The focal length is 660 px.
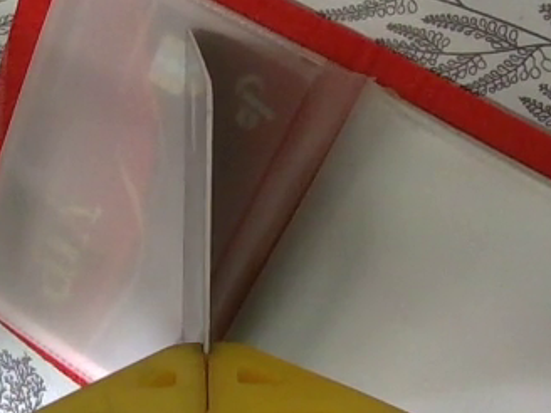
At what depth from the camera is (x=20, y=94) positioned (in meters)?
0.145

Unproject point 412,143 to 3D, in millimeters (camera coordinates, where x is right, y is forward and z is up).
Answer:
(25, 124, 12)

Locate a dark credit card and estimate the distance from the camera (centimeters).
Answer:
[247,145], 12.9 centimeters

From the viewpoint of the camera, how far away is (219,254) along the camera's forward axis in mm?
137

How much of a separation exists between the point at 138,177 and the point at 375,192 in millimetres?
52

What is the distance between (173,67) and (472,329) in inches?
3.04

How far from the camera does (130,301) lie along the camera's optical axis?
156 mm

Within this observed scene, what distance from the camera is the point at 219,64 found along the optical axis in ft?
0.413

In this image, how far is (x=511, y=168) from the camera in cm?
12.1

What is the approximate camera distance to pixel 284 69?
0.404ft

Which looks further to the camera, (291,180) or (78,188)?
(78,188)

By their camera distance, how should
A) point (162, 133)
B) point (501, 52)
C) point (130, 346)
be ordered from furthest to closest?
1. point (130, 346)
2. point (162, 133)
3. point (501, 52)

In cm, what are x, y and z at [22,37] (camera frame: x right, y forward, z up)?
(-5.6, 13.8, 3.7)

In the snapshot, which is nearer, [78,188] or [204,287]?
[204,287]

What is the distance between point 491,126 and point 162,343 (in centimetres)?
8.6

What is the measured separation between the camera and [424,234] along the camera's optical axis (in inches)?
5.12

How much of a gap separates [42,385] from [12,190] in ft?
0.175

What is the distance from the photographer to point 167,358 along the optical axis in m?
0.086
